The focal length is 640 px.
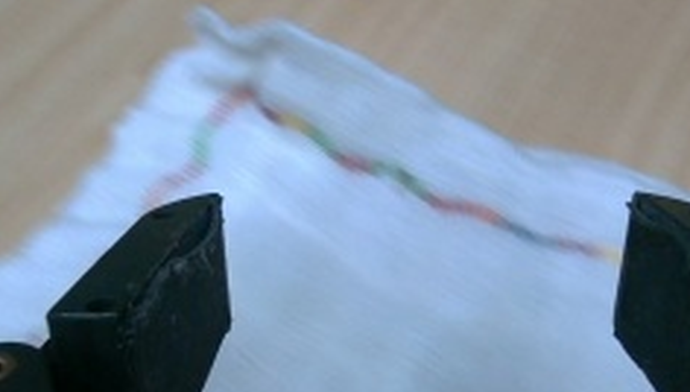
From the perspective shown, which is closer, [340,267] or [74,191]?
[340,267]

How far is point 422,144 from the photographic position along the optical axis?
204mm

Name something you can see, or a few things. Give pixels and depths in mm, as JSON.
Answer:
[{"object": "cloth", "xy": [466, 387], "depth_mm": 158}]

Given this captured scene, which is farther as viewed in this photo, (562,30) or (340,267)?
(562,30)

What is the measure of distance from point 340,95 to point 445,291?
8.2cm

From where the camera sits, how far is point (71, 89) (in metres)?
0.240

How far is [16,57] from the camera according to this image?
0.255 meters

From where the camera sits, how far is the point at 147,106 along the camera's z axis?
0.230 m

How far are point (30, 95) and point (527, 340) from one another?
19.6 cm

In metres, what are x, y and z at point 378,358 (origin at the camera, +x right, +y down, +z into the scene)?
(0.009, 0.043, 0.166)

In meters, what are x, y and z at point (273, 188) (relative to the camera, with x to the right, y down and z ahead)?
(-0.022, -0.002, 0.202)

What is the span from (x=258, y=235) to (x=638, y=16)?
154 millimetres

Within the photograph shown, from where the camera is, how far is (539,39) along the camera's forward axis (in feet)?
0.734

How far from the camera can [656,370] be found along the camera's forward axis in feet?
0.301

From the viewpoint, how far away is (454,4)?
24.0cm

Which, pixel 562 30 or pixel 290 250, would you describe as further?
pixel 562 30

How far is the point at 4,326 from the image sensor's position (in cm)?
18.8

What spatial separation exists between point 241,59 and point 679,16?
156 millimetres
